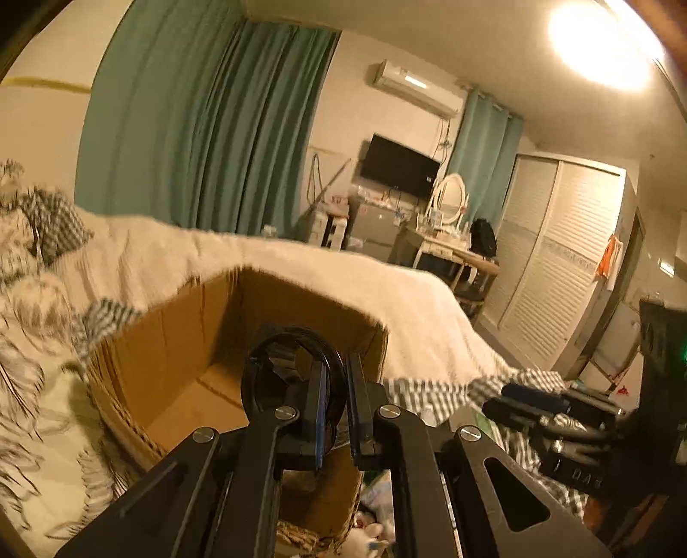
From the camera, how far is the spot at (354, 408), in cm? 7.8cm.
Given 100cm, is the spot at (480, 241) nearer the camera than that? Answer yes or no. No.
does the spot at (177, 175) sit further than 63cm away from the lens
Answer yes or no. Yes.
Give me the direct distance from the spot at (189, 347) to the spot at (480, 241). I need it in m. 2.759m.
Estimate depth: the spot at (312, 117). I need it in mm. 1895mm.
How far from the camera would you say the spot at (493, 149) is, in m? 2.114m.
